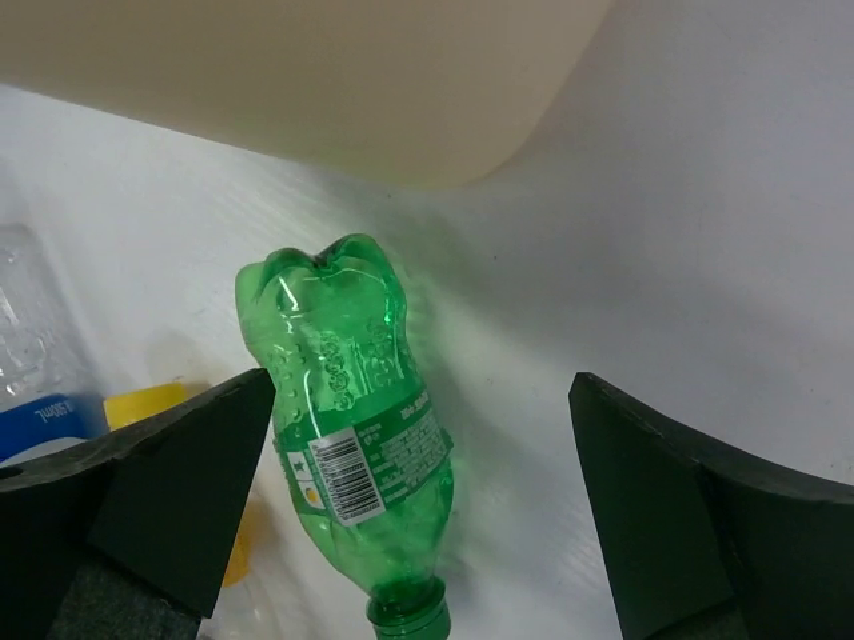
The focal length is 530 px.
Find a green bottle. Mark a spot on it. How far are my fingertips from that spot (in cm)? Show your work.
Where the fingertips would meet: at (418, 383), depth ≈ 14.9 cm
Green bottle: at (350, 400), depth ≈ 17.3 cm
Ahead = object depth - fingertip depth = 17.3 - 14.9 = 2.4 cm
Right of the fingertips ≈ -2.3 cm
Down from the fingertips ≈ 0.9 cm
Distance = sqrt(ahead^2 + right^2 + down^2) = sqrt(2.4^2 + (-2.3)^2 + 0.9^2) = 3.4 cm
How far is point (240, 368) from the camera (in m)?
0.245
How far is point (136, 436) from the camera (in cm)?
9.5
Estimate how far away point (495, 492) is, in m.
0.225
